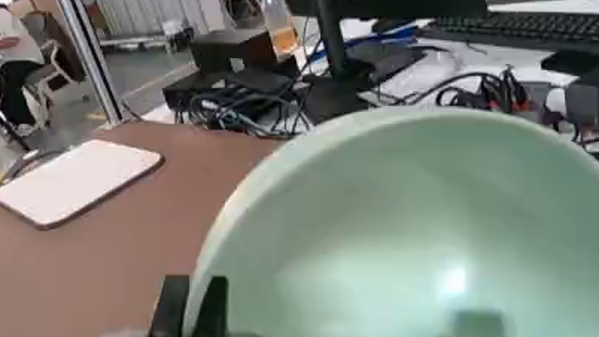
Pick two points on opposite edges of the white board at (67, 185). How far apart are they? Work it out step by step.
Physical size ≈ 24.8 cm
Edge pixels: (13, 212), (140, 149)
Size in pixels = √((140 − 13)² + (212 − 149)²) = 142 px
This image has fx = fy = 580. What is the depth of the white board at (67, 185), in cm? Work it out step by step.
Distance from the camera = focal length × physical size / size in pixels = 580 × 24.8 / 142 = 101.3 cm
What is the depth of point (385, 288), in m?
0.181
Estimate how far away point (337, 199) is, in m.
0.169
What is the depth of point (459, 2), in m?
0.847
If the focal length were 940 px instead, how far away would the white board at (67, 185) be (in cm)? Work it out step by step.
Distance from the camera = focal length × physical size / size in pixels = 940 × 24.8 / 142 = 164.2 cm
